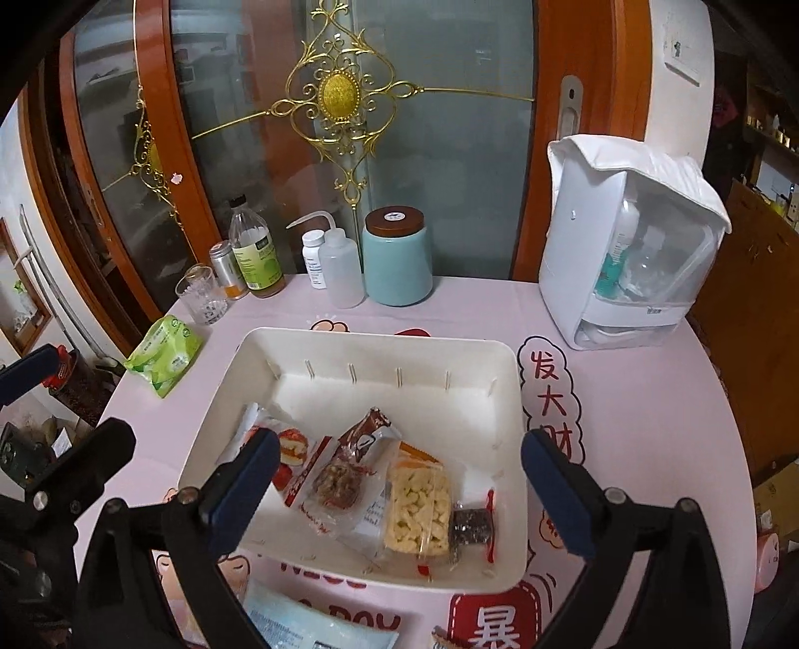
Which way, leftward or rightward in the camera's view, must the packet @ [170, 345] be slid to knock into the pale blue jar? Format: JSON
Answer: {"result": "rightward"}
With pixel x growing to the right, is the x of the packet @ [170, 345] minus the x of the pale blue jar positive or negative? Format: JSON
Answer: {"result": "negative"}
